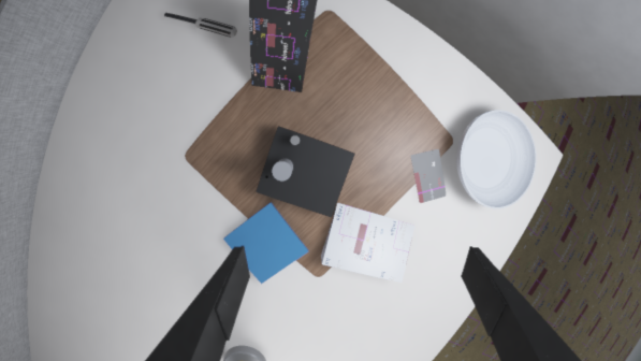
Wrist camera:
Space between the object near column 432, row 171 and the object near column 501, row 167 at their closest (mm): 29 mm
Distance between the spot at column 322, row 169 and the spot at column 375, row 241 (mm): 154 mm
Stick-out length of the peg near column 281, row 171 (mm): 63 mm
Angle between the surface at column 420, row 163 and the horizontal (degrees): 0°
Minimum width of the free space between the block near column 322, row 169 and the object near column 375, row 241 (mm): 9 mm
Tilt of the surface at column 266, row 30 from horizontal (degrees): 58°
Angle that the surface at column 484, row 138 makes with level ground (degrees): 0°
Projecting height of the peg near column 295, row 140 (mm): 24 mm
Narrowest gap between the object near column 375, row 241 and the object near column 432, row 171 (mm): 40 mm
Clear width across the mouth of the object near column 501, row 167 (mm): 165 mm
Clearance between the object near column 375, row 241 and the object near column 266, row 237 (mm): 24 mm
